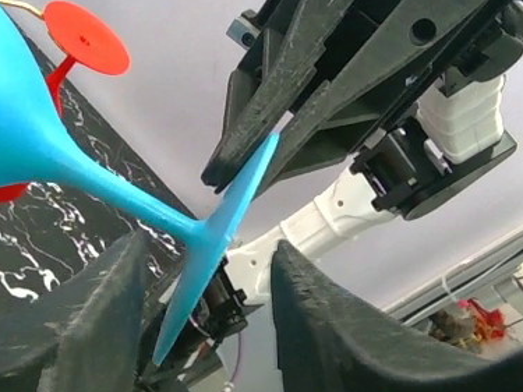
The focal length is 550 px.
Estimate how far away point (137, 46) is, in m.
0.912
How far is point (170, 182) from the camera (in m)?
0.954
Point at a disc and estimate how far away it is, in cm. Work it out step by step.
Pixel: (77, 31)
Edge pixels: (43, 10), (128, 66)
Size in the image = √((128 − 43)² + (66 − 10)²) = 102 px
True size ≈ 7.4 cm
Depth = focal length × true size / size in the image = 550 × 7.4 / 102 = 39.9 cm
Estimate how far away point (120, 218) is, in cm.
80.3
